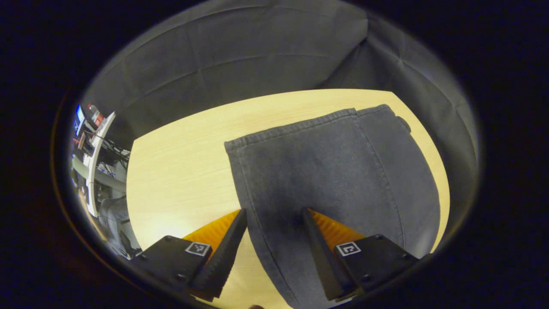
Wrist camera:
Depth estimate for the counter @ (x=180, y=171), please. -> 18.3cm.
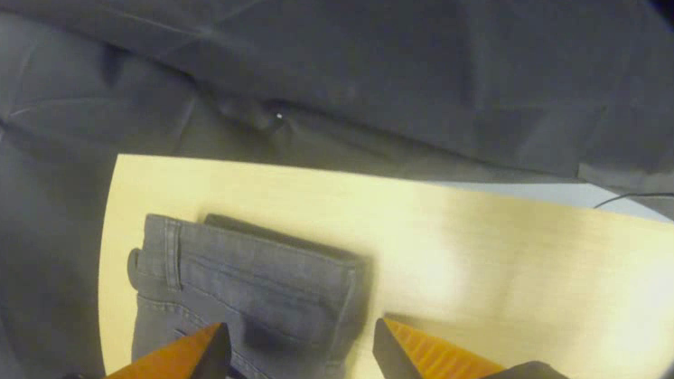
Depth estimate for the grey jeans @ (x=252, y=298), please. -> 14.8cm.
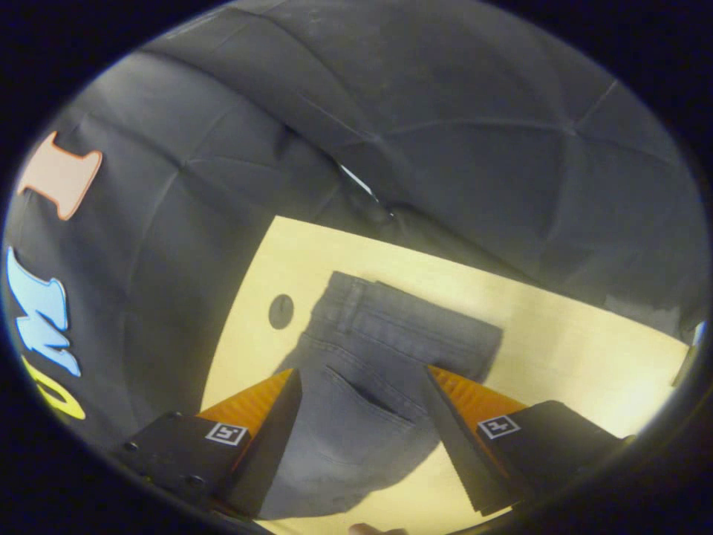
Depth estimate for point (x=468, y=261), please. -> 70.5cm.
